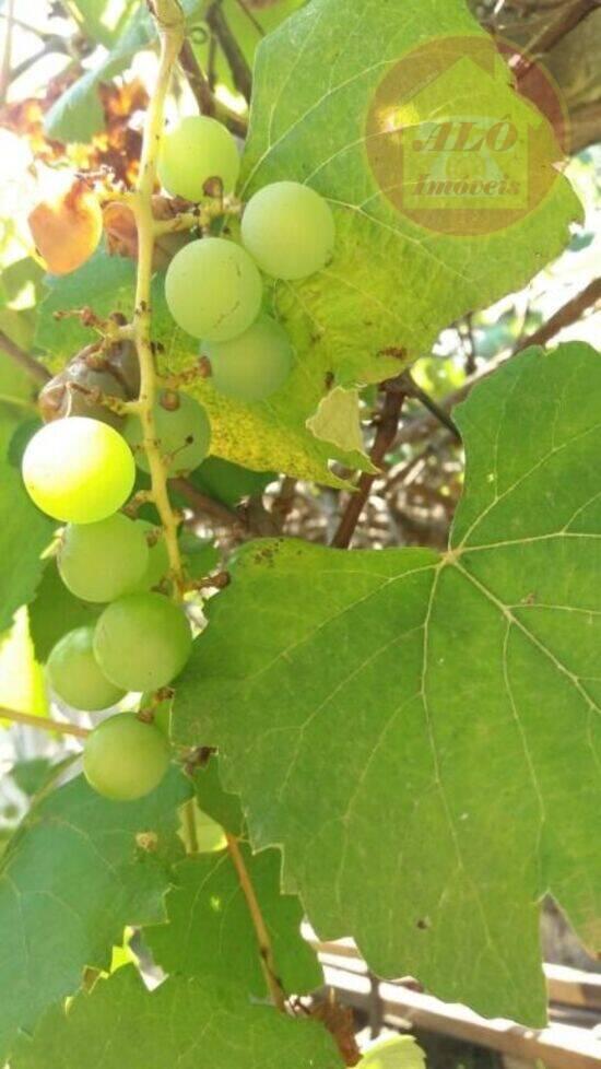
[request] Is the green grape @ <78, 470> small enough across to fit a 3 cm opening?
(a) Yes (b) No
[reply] a
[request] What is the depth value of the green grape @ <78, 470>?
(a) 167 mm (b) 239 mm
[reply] b
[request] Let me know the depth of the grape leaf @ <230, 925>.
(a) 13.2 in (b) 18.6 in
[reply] a
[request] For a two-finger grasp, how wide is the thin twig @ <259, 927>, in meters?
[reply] 0.002 m
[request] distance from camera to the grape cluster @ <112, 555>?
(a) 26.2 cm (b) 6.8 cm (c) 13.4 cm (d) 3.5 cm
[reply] a
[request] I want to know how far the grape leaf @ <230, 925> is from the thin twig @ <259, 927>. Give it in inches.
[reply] 0.4 in
